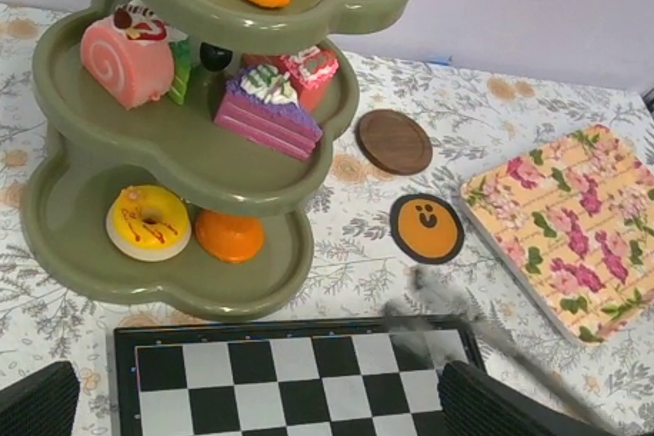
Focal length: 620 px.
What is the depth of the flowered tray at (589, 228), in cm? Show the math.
True size ≈ 21.5 cm
Edges: (527, 153), (651, 301)
Size in pixels = sqrt((651 - 527)^2 + (301 - 153)^2) = 193 px
Depth = focal length * true size / size in pixels = 620 * 21.5 / 193 = 69.1 cm
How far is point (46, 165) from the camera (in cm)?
51.5
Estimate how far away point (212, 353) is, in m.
0.473
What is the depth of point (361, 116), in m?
0.673
